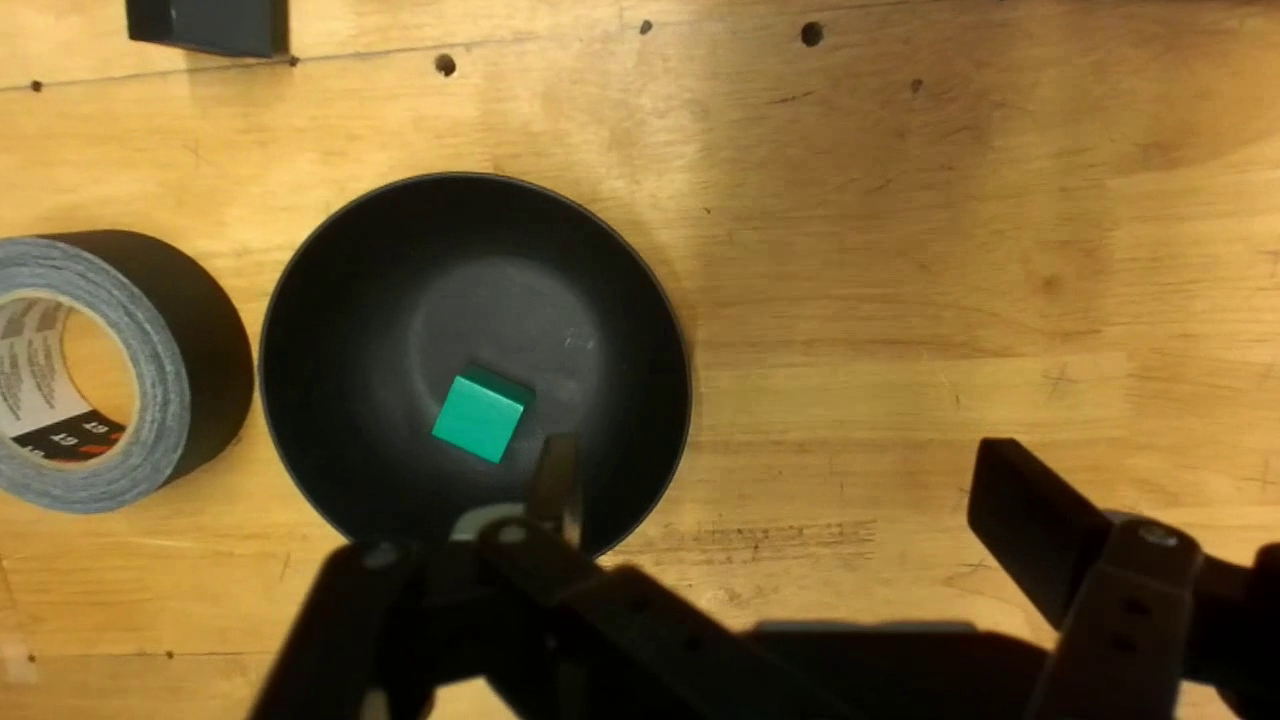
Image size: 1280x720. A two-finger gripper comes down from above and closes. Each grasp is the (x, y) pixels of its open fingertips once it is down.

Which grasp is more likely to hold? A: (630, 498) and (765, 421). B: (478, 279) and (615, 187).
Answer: B

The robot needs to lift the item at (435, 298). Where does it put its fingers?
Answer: [[475, 107], [521, 323]]

